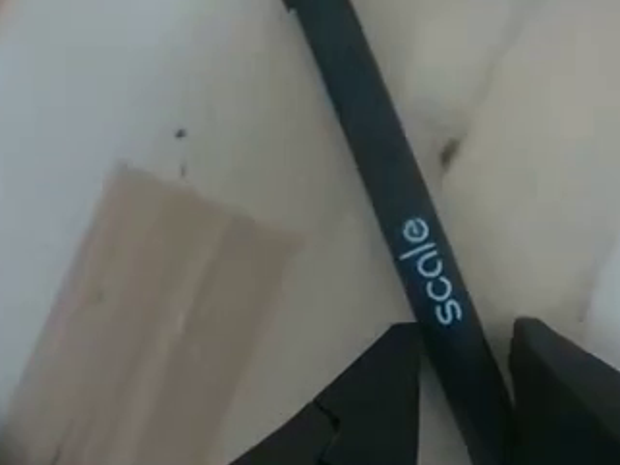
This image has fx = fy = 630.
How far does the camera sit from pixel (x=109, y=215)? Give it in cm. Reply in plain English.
The range from the camera to pixel (x=109, y=215) is 12.0 centimeters.
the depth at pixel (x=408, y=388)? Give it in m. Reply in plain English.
In camera coordinates, pixel (x=408, y=388) has a depth of 0.081 meters.
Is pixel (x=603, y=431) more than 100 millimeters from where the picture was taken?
no
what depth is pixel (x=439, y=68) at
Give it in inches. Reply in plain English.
In this image, the depth of pixel (x=439, y=68) is roughly 4.3 inches.
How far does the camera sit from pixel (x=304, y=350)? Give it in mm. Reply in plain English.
The range from the camera to pixel (x=304, y=350) is 111 millimeters.
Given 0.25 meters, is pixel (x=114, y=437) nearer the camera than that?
yes
